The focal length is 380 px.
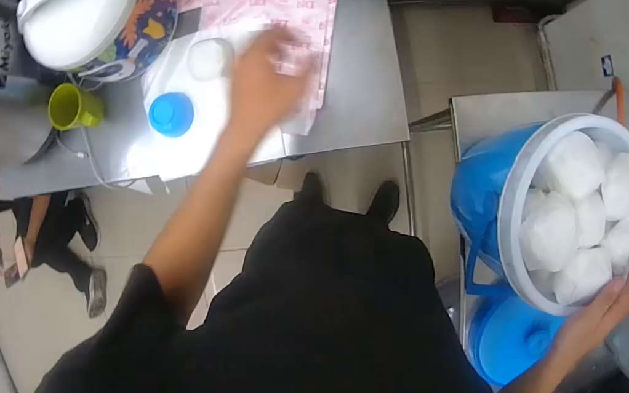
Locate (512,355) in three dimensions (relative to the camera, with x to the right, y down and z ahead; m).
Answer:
(0.414, 0.335, 0.662)

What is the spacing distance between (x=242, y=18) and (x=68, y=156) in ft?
1.632

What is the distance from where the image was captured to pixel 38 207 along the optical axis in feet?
4.103

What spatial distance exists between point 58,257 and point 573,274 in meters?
2.010

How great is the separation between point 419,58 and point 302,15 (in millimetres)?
1036

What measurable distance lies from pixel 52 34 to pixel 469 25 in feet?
5.153

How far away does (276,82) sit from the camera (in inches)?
15.93

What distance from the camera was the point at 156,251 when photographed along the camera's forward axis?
1.274 ft

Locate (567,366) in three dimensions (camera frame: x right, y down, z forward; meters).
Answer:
(0.315, 0.215, 0.359)

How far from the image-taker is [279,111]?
0.411 meters

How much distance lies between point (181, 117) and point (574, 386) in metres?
1.206

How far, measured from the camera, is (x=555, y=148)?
37.6 centimetres

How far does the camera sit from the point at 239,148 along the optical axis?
15.79 inches

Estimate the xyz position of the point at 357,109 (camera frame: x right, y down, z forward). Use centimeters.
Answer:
(7.7, -15.6, 66.4)

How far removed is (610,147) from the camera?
0.367 metres

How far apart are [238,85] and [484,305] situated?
62.8cm

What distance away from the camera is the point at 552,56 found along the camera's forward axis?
4.190 feet

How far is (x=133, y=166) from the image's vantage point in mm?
733
